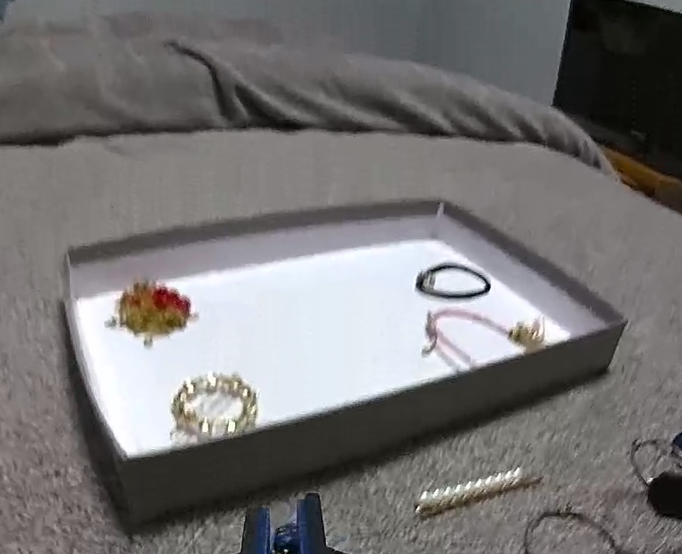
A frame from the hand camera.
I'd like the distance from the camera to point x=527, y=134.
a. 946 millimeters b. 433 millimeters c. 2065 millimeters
a
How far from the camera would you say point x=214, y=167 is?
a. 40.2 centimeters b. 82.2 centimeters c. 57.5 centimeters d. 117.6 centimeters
c
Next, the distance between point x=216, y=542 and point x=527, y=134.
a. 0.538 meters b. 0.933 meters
b
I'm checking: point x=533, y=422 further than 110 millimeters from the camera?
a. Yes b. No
a
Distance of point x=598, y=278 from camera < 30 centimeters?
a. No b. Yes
a
